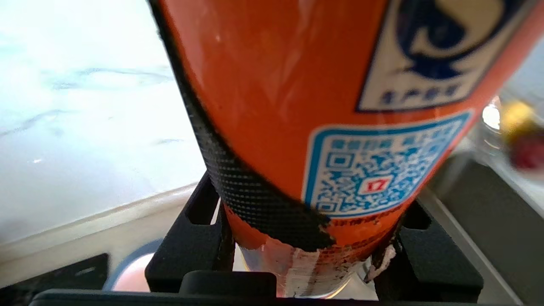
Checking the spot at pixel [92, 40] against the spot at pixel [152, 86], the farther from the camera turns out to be the spot at pixel [152, 86].
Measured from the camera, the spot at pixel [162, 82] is 385 millimetres away.
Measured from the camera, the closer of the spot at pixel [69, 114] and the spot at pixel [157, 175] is the spot at pixel [69, 114].
